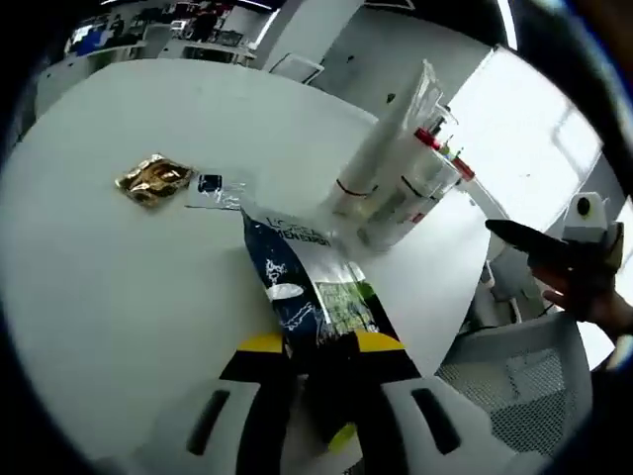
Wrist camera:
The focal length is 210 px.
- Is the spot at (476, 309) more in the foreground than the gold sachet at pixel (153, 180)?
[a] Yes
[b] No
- b
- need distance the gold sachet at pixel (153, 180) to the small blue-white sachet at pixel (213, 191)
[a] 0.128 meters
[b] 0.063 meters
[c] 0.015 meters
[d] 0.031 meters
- b
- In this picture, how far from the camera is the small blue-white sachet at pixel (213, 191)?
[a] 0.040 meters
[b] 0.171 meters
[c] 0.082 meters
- b
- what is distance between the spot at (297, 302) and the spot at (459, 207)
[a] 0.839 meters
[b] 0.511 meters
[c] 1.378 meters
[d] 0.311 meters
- a
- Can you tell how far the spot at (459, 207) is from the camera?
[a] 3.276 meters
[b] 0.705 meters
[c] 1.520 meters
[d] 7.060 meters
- b
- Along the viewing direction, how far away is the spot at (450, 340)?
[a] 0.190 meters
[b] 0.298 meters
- a
